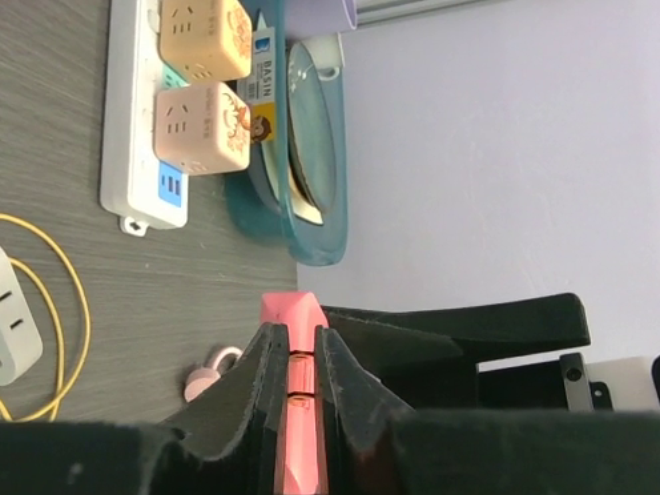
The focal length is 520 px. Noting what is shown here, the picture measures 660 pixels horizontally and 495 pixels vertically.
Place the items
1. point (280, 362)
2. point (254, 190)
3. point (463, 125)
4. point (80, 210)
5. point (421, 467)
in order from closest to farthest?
point (421, 467) → point (280, 362) → point (80, 210) → point (254, 190) → point (463, 125)

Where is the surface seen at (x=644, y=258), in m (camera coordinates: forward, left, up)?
(0.701, -0.416, -0.015)

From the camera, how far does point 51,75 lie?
347 millimetres

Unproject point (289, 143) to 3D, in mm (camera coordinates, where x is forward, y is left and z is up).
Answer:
(572, 44, 113)

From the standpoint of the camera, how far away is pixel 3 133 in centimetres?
30.5

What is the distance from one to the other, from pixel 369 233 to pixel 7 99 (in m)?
0.564

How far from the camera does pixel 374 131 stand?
2.736 ft

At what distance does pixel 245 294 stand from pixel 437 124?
1.335 feet

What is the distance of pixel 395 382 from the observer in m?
0.254

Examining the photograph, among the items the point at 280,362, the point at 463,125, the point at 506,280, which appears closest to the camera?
the point at 280,362

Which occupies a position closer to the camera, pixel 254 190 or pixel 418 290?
pixel 254 190

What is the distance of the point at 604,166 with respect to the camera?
734 mm

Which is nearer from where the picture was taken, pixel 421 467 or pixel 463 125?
pixel 421 467

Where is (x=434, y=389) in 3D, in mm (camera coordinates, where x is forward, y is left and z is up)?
(243, -49, -66)

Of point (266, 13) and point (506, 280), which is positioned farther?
point (506, 280)

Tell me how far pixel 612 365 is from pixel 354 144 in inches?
25.94

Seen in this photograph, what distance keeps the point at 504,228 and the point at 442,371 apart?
558mm

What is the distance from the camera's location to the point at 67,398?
1.095 ft

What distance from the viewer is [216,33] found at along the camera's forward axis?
1.329 ft

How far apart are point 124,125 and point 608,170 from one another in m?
0.637

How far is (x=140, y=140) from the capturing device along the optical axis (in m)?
0.387

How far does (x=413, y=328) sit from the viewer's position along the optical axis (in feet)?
0.705

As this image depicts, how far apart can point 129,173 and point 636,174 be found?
0.658m
